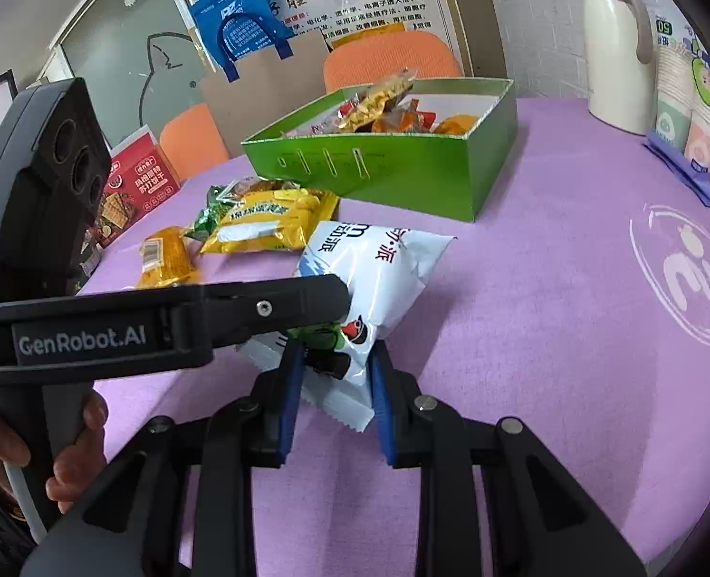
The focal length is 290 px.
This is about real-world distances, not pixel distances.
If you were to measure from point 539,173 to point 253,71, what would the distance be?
2.616ft

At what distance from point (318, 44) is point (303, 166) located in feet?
2.073

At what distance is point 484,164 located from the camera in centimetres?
18.8

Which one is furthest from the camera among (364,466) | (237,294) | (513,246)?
(513,246)

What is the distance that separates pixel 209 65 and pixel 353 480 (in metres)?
1.252

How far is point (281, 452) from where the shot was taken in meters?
0.067

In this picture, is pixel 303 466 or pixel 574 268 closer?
pixel 303 466

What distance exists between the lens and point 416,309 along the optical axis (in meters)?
0.165

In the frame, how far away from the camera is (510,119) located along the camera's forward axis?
9.31 inches

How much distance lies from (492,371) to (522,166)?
0.208 m

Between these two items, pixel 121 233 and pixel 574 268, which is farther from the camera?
pixel 121 233

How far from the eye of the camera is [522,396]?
114 millimetres

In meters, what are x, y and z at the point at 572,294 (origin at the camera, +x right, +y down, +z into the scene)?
(0.129, 0.005, 0.137)

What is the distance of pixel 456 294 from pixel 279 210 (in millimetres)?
154

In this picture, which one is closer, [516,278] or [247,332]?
[247,332]

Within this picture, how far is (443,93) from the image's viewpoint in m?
0.299

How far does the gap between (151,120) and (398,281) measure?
1490 mm

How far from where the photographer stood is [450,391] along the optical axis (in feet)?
0.419

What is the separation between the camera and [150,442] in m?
0.056

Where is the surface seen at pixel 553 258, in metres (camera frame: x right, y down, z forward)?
(0.129, -0.017, 0.157)

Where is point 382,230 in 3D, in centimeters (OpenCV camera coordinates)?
(1.3, -2.6, 12.9)

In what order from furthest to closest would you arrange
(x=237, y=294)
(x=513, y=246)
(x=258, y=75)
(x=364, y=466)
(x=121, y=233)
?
(x=258, y=75)
(x=121, y=233)
(x=513, y=246)
(x=364, y=466)
(x=237, y=294)

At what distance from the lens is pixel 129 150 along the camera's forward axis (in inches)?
15.95
